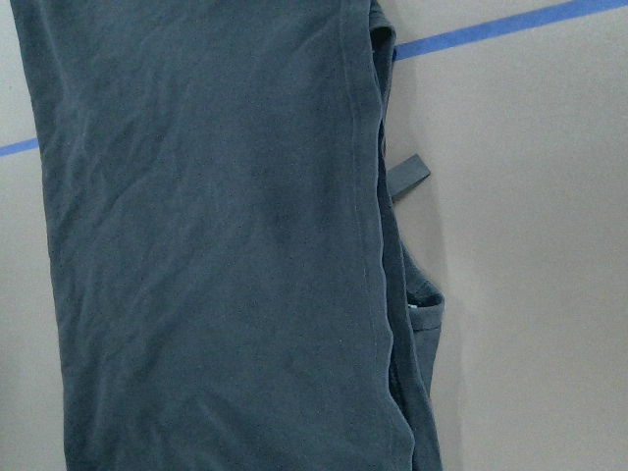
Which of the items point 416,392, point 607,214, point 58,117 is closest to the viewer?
point 607,214

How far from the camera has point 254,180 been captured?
33.9 cm

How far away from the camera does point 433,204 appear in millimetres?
291

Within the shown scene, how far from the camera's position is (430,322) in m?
0.280

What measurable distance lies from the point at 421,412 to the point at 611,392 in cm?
10.6

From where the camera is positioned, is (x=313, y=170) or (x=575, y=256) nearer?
(x=575, y=256)

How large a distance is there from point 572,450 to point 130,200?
36.8cm

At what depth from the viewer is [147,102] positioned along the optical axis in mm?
382

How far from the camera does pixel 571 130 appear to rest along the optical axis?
258mm

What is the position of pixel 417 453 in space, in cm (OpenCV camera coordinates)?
(6.5, 14.1, 29.0)

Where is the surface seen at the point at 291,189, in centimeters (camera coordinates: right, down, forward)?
(-1.7, -3.2, 32.5)

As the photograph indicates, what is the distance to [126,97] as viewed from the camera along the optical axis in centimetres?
39.2

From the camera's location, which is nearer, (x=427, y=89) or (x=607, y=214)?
(x=607, y=214)

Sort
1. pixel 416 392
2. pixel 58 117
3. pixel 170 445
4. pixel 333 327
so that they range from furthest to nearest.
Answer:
pixel 58 117
pixel 170 445
pixel 333 327
pixel 416 392

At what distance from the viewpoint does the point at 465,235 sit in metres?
0.283

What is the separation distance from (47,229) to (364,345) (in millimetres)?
332

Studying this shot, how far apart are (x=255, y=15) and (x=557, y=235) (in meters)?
0.259

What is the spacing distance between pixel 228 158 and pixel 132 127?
0.103 meters

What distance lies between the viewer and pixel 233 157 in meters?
0.347

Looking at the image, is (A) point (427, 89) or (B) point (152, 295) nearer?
(A) point (427, 89)

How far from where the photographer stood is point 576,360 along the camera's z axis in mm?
258

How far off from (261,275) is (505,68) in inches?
8.36

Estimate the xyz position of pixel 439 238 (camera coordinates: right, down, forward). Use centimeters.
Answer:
(7.9, 0.3, 29.0)
